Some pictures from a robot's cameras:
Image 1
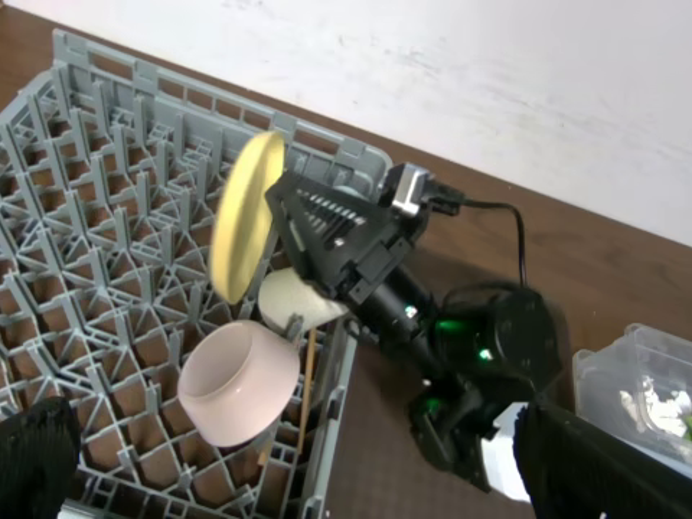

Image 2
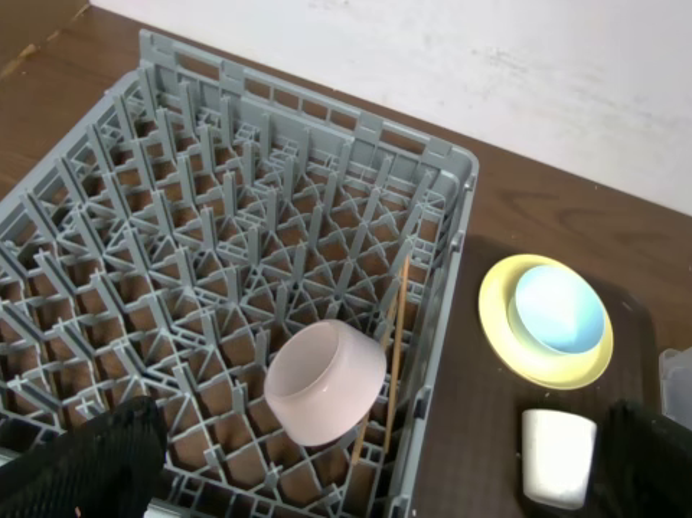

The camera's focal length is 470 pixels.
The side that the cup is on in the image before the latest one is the left.
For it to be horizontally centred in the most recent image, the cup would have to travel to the left.
